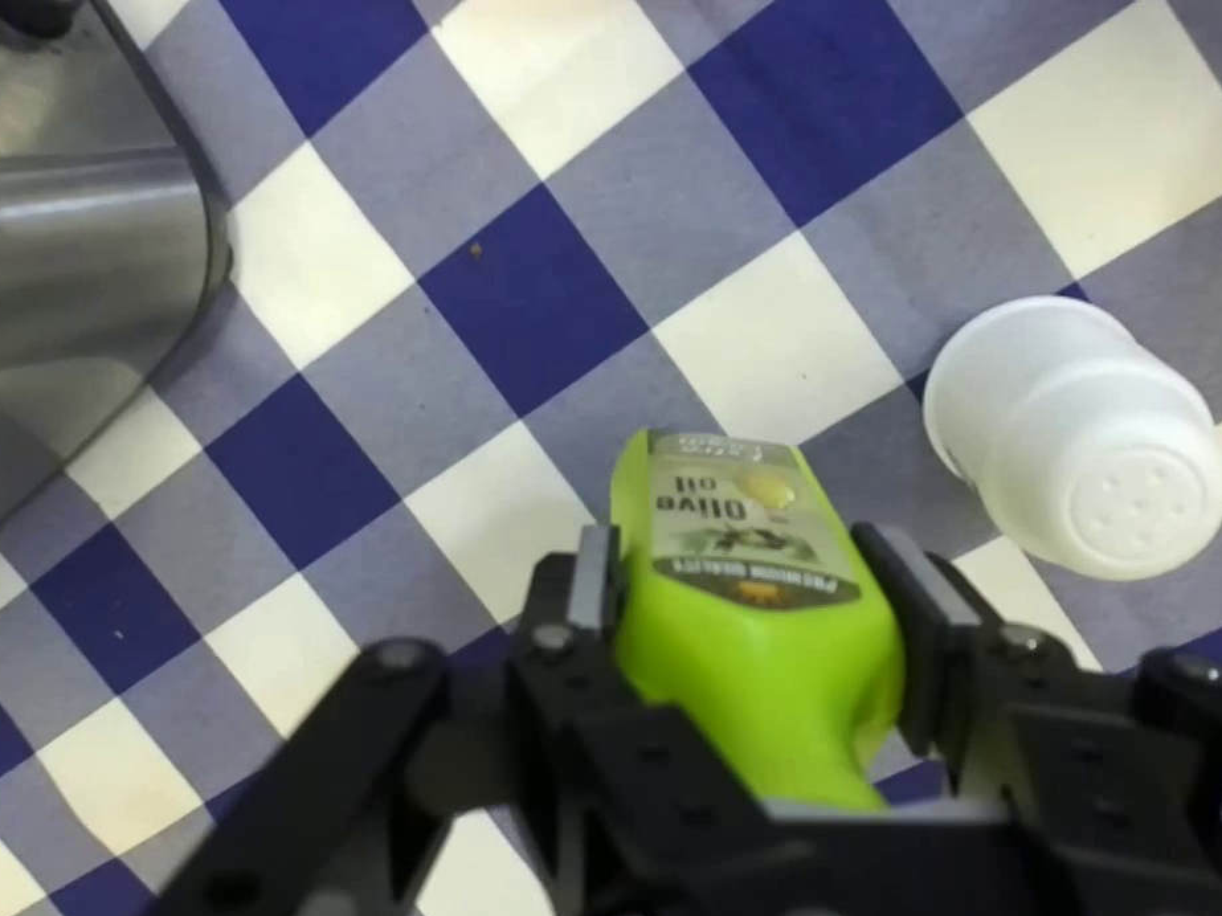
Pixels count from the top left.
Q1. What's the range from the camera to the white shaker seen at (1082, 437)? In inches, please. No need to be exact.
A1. The white shaker seen at (1082, 437) sits about 6 in away.

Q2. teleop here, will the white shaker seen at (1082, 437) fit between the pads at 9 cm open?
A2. Yes

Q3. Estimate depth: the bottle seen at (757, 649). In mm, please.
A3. Around 134 mm.

